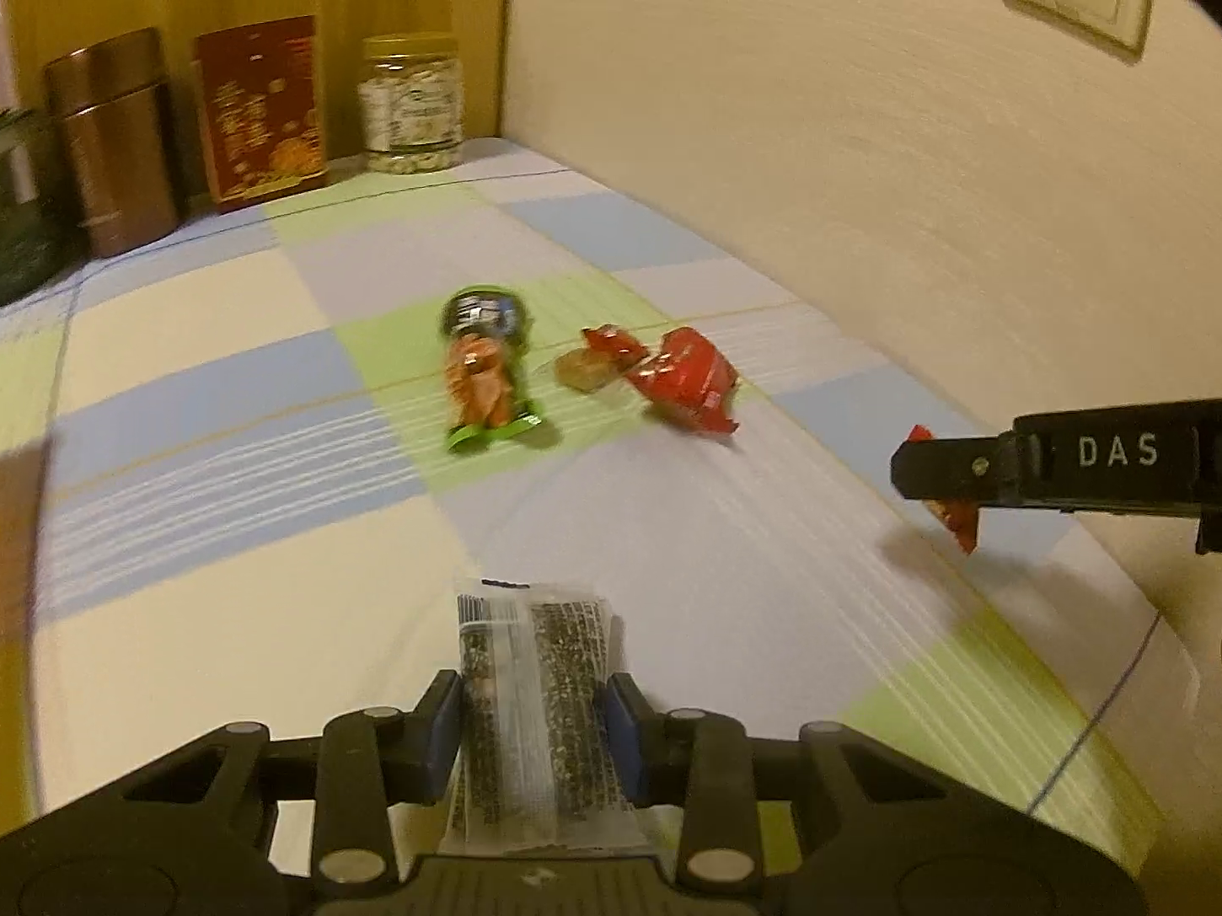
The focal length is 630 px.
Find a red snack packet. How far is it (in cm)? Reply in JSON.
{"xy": [687, 378], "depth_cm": 25.1}
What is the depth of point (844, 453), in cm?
26.8
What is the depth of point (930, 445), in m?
0.16
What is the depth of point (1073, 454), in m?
0.10
